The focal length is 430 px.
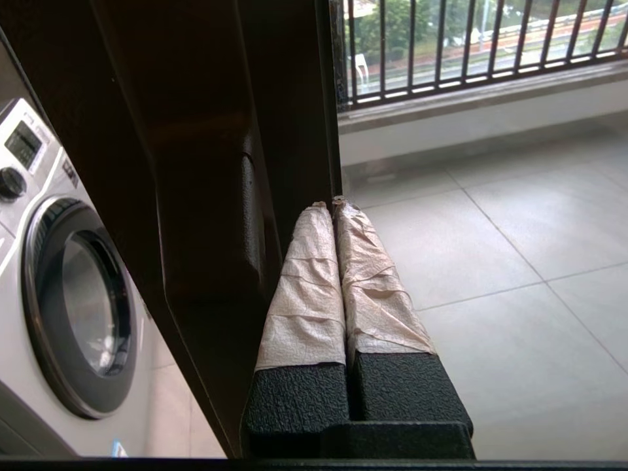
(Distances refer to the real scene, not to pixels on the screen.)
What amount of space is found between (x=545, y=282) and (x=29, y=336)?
4.917 feet

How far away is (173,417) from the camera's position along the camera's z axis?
1154mm

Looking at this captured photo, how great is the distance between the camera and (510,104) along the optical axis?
2.013 meters

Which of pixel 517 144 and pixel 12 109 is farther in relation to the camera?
pixel 517 144

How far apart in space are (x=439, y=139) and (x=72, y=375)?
181.1 cm

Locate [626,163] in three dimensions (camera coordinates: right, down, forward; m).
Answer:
(1.369, -0.316, 1.909)

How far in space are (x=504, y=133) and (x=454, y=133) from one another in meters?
0.263

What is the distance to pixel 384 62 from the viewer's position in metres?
1.923

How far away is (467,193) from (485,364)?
0.831 m

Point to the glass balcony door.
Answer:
[214, 195]

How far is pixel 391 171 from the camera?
1.987 metres

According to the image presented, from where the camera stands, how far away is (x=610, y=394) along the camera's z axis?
1.170 meters

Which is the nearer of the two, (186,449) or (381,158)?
(186,449)

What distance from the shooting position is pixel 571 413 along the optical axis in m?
1.139

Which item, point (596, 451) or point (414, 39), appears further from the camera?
point (414, 39)

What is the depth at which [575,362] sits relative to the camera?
1250 mm

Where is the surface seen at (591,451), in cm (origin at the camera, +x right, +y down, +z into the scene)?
(67.6, 53.0, 104.6)

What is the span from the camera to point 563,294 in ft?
4.700
